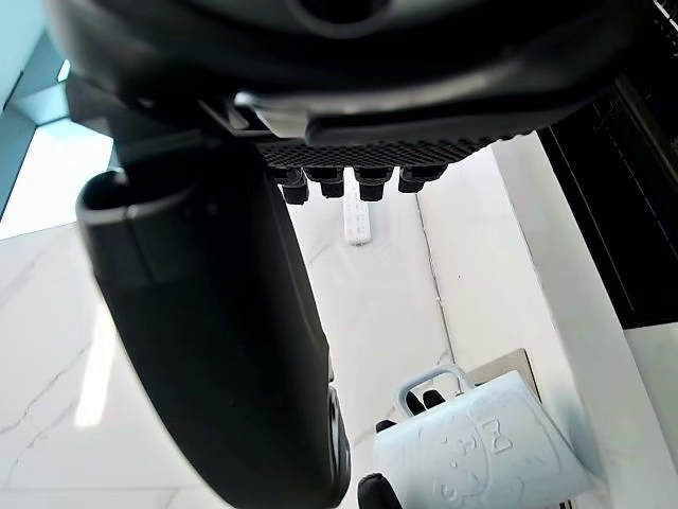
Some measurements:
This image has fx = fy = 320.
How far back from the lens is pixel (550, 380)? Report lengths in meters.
About 0.263 meters.
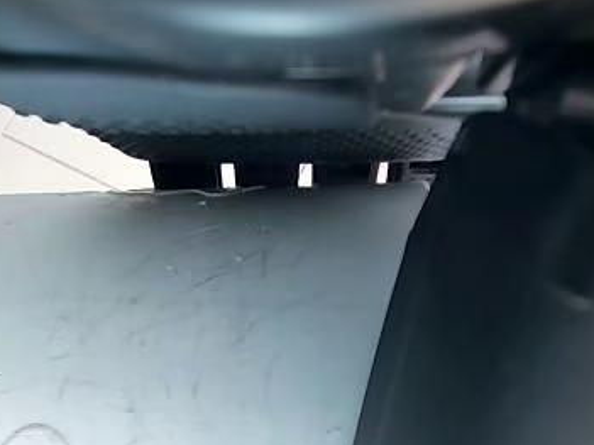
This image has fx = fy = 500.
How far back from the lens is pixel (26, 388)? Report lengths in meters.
About 0.076 meters.
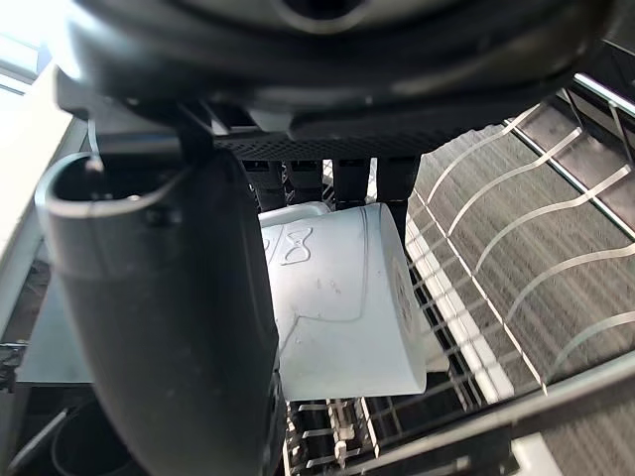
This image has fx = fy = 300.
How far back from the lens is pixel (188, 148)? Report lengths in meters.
About 0.050 meters.
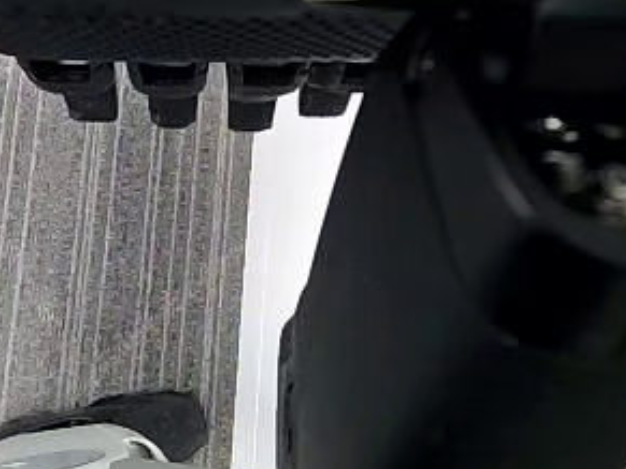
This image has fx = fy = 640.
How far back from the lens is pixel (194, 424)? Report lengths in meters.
About 0.583 meters.
